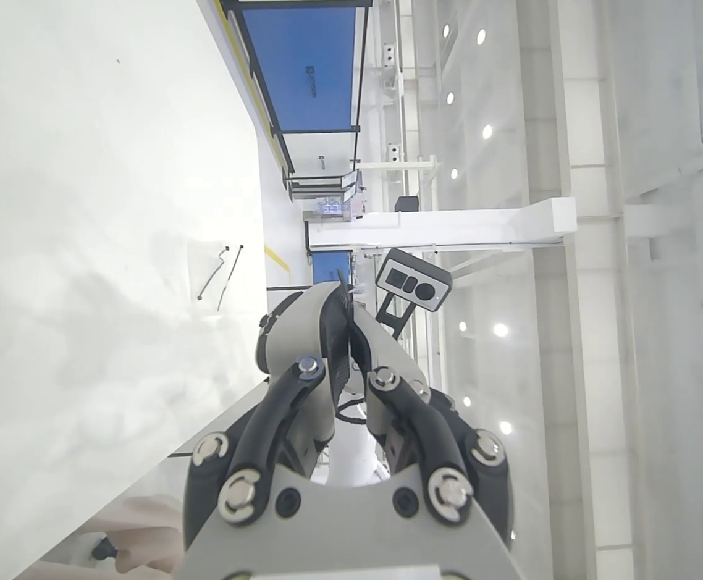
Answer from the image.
the surface at (456, 138) camera distance	4.8 m
viewer distance to the surface at (181, 116)	0.3 m
foreground pick, the surface at (409, 116) vs the surface at (483, 63)	the surface at (483, 63)
camera proximity the surface at (531, 23) vs the surface at (587, 254)	the surface at (587, 254)
measured depth of the surface at (550, 569)	3.1 m
